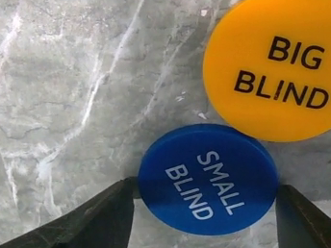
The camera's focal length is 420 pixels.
how far is the orange BIG BLIND disc at (289, 62) from the blue SMALL BLIND disc at (207, 179) in real life
Reply in plain English.
Answer:
Roughly 4.9cm in a straight line.
i wonder if the blue SMALL BLIND disc at (207, 179) is wider than 3cm
Yes or no?
Answer:
yes
Tell me which of the blue SMALL BLIND disc at (207, 179) and the orange BIG BLIND disc at (289, 62) is more distant from the lens. Reply in plain English.
Answer:
The blue SMALL BLIND disc sits farther back.
